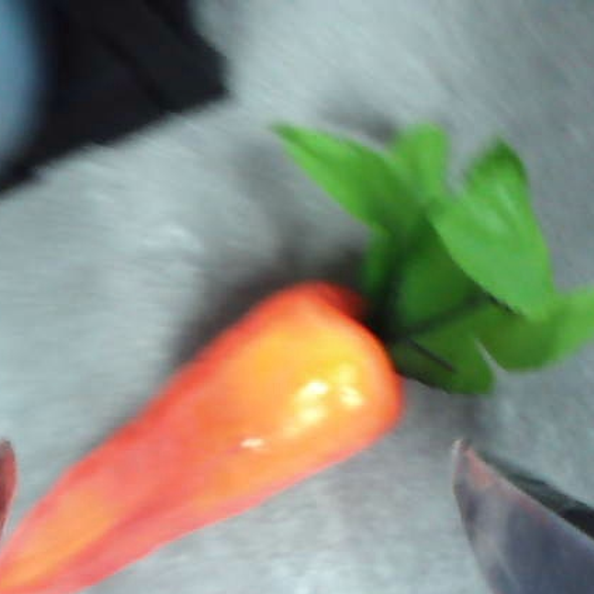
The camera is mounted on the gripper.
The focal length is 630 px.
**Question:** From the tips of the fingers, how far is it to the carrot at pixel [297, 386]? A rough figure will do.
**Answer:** ~2 cm

